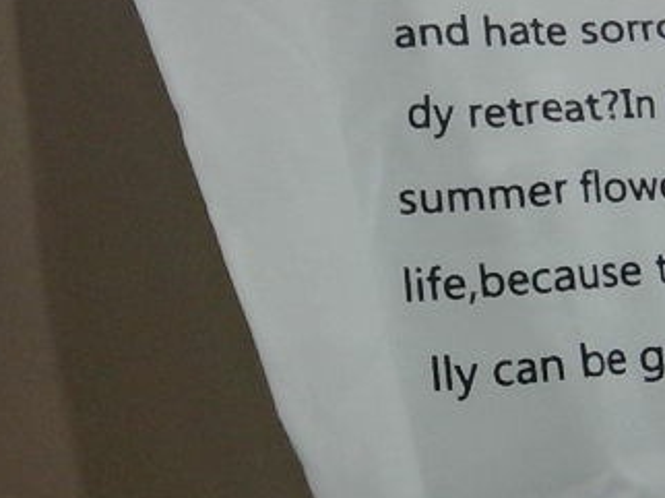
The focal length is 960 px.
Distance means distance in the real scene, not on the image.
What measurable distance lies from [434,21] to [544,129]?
1.61 inches

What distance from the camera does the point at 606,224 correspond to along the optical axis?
0.820 feet

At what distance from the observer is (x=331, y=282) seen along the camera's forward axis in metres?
0.220

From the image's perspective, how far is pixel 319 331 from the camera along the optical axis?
0.215 metres

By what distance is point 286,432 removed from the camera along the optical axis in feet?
0.692

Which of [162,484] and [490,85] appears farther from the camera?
[490,85]

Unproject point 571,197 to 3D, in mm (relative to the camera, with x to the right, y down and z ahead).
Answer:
(63, -14, 250)

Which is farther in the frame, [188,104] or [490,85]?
[490,85]

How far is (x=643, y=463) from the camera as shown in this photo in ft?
0.789

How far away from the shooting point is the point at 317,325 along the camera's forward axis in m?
0.216

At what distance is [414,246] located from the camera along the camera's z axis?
24.4 centimetres

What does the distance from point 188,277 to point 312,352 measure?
0.042m

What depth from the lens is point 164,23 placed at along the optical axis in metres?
0.230

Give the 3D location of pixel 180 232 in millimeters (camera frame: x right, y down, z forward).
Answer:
(-37, -4, 239)

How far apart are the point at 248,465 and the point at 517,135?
0.356 feet

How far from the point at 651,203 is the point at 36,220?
157 millimetres

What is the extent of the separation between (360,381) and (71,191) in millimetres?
85

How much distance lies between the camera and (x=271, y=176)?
8.81 inches

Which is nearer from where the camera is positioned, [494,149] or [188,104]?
[188,104]

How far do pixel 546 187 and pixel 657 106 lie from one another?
41 millimetres

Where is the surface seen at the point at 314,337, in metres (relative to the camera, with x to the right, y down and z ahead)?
(-0.004, 0.020, 0.215)
